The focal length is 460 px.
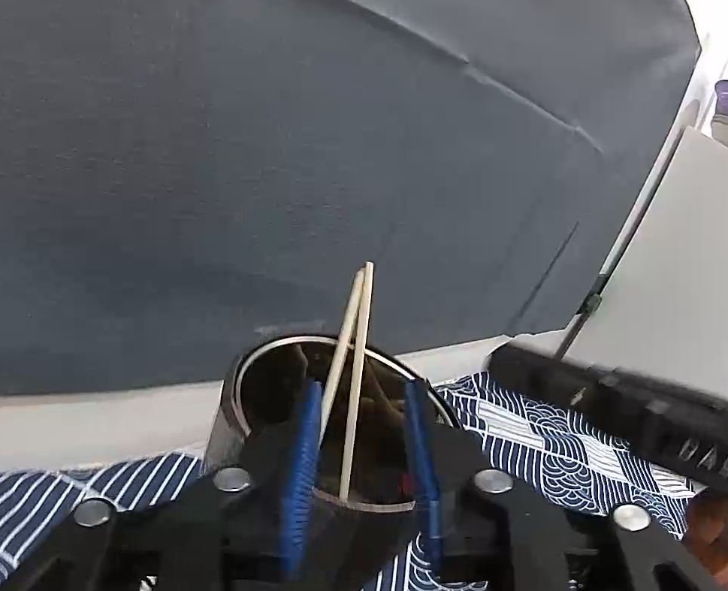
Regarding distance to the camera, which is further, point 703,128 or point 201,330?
point 703,128

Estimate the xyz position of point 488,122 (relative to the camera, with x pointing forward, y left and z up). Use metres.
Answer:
(0.377, -0.110, 0.151)

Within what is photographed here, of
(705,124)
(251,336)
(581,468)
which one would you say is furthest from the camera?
(705,124)

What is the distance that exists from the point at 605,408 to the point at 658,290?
811mm

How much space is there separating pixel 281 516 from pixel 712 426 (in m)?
0.126

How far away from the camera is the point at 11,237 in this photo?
20.3cm

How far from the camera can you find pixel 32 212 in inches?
8.02

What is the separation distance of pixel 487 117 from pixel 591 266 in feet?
1.656

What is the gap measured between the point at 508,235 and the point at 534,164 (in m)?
0.090

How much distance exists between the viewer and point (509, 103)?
0.377 meters

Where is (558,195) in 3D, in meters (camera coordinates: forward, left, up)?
(0.532, -0.243, 0.123)

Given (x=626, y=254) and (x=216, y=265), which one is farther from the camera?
(x=626, y=254)

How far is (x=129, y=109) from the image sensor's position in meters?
0.207

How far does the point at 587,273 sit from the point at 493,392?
36.0cm

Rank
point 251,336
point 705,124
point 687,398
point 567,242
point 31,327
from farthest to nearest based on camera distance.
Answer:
point 705,124, point 567,242, point 251,336, point 31,327, point 687,398

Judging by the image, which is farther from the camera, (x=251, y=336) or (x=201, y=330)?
(x=251, y=336)

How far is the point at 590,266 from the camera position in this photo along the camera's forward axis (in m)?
0.762

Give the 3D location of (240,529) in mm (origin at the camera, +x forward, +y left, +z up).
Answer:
(72, 22, -41)

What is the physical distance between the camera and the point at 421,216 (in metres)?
0.401

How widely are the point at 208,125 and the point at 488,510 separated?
0.240m

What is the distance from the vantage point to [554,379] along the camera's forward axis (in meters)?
0.159

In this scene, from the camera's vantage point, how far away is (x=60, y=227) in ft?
0.721

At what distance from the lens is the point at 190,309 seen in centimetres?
31.3
